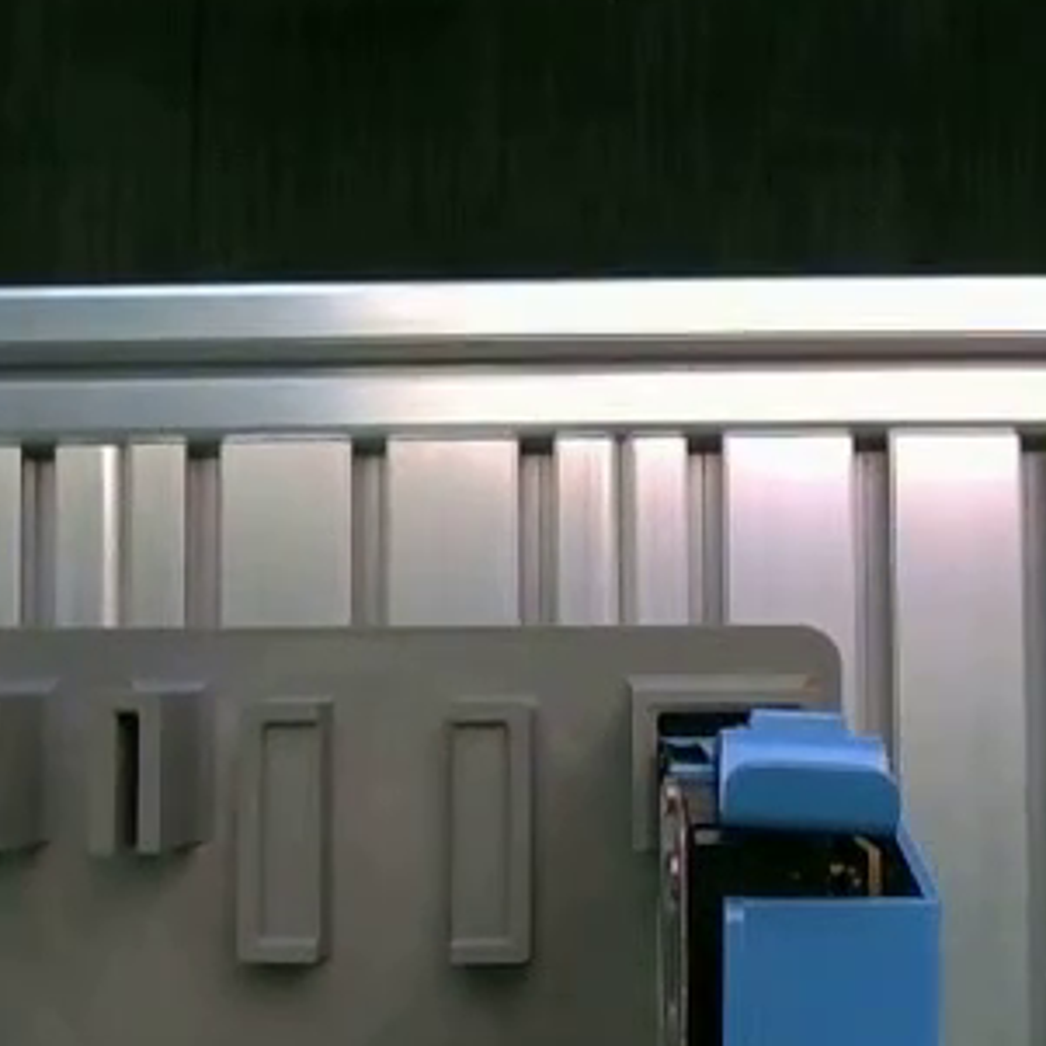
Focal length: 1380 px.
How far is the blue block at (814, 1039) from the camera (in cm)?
12.1
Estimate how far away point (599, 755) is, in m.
0.313
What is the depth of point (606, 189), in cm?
114.4
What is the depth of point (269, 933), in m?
0.305
